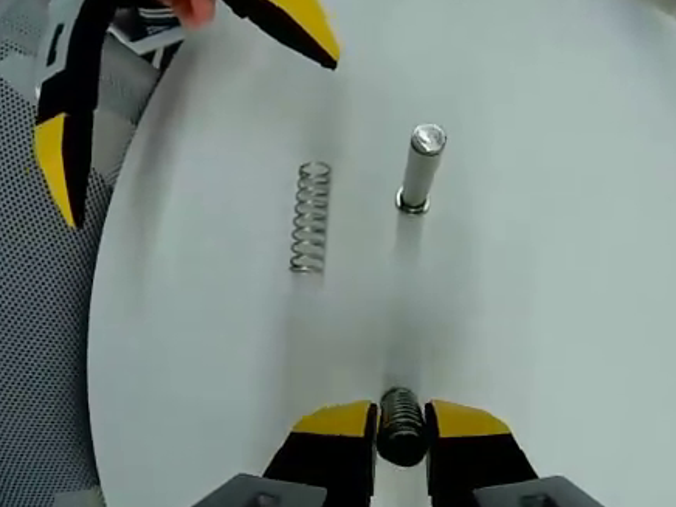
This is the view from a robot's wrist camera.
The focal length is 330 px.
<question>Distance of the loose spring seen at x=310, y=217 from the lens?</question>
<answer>About 15.7 cm</answer>
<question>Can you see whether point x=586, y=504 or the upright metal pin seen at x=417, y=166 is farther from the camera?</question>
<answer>The upright metal pin seen at x=417, y=166</answer>
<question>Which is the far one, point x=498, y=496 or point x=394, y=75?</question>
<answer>Point x=394, y=75</answer>
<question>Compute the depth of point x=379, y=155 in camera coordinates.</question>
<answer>About 16.1 cm</answer>
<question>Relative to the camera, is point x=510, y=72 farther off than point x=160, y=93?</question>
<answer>No</answer>
